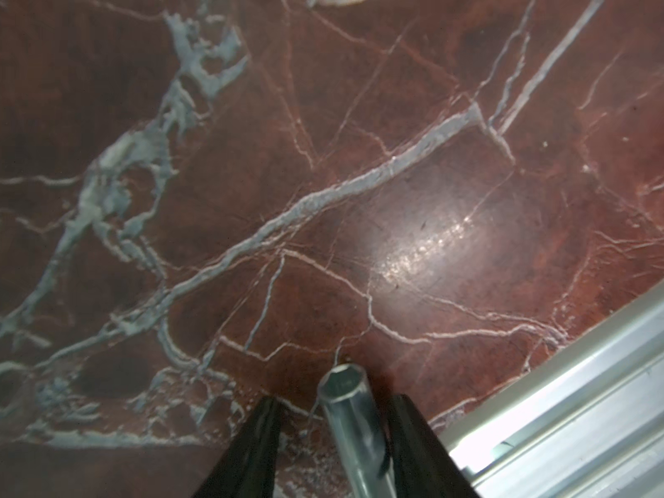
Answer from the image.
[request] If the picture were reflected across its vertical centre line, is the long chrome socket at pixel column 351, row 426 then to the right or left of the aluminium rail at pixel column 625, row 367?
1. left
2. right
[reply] 2
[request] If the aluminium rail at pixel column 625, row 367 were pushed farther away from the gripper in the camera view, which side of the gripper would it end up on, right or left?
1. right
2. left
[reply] 1
